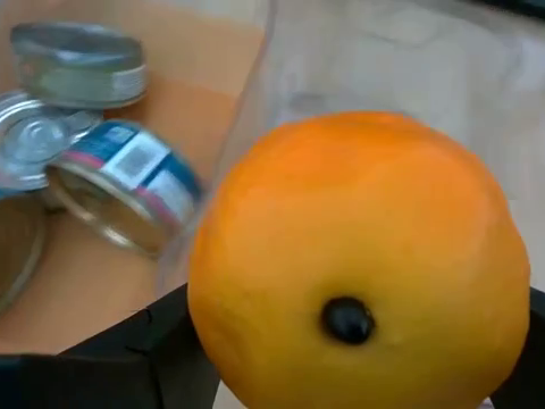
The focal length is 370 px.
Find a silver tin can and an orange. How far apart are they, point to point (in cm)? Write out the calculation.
Silver tin can: at (80, 61), depth ≈ 24.2 cm
Orange: at (360, 268), depth ≈ 6.0 cm
Difference across the image ≈ 19.2 cm
Depth difference = 24.2 - 6.0 = 18.2 cm
Distance = sqrt(difference across the image^2 + depth difference^2) = sqrt(19.2^2 + 18.2^2) = 26.5 cm
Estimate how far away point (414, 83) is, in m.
0.37
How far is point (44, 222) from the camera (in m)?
0.24
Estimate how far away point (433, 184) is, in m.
0.06
